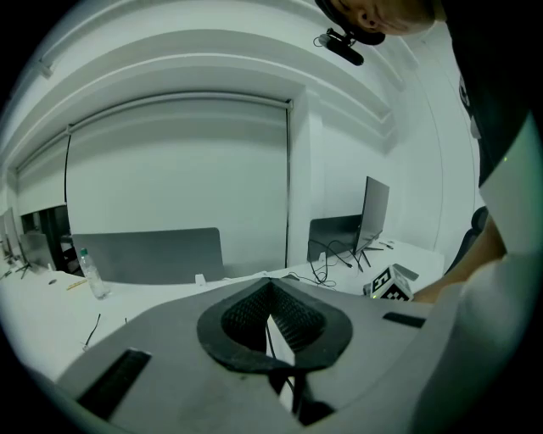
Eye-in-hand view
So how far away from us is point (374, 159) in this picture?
Approximately 0.868m.

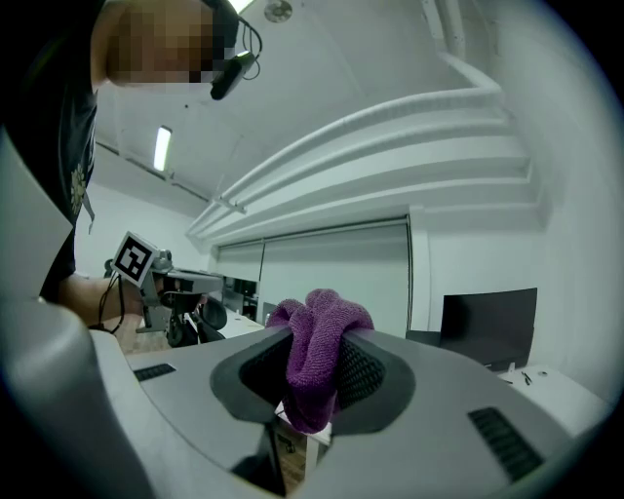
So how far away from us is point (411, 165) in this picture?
Approximately 0.796m.

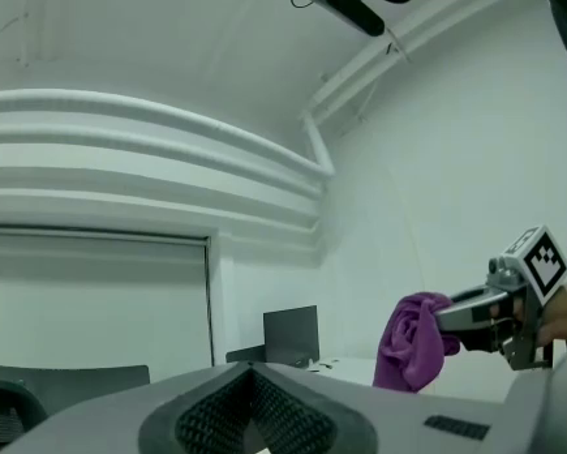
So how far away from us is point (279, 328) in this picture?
Approximately 1.007m.

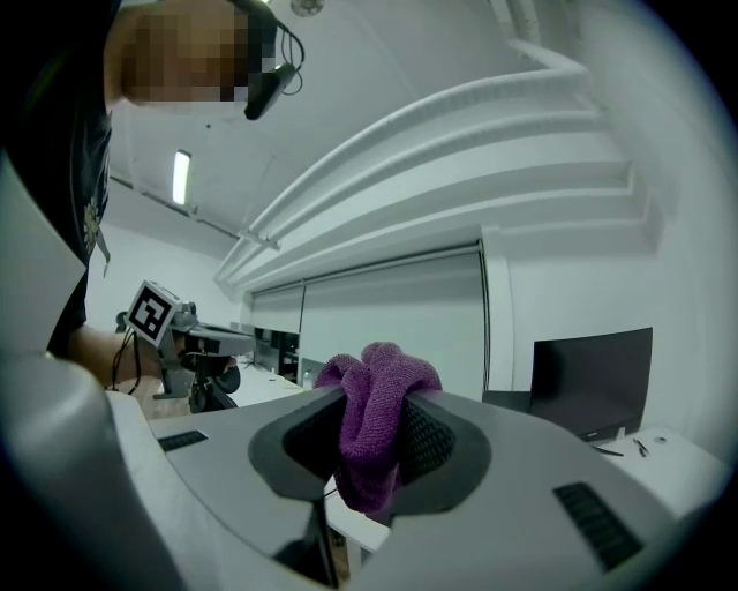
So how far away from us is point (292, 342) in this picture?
Approximately 1.914m.

